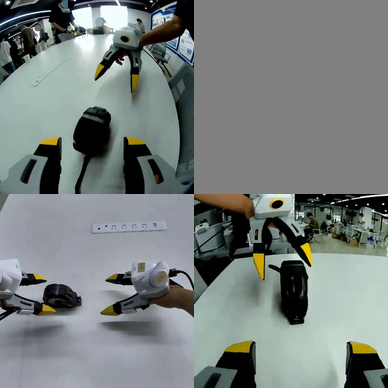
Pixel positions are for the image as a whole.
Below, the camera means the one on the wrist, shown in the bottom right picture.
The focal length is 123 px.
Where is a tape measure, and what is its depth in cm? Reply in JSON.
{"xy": [294, 285], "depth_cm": 19.1}
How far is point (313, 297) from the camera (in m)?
0.268
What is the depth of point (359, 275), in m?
0.374
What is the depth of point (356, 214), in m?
5.068
